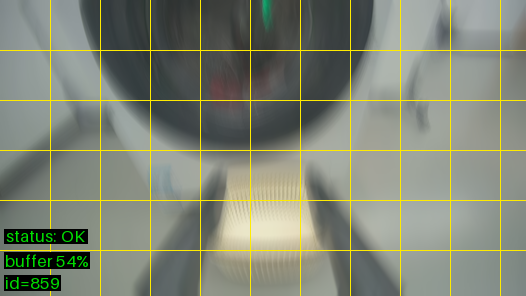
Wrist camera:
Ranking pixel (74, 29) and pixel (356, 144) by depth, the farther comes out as pixel (356, 144).
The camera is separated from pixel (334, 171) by 57.4 cm.
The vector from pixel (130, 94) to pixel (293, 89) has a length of 31.5 cm.
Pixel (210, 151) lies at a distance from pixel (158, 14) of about 27.2 cm.
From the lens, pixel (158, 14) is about 34.4 cm away.
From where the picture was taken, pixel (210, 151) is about 45.4 cm away.
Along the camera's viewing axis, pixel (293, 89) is 41.1 cm out.
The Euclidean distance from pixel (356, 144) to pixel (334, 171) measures 10.2 cm.
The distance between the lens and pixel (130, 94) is 37.2 cm.
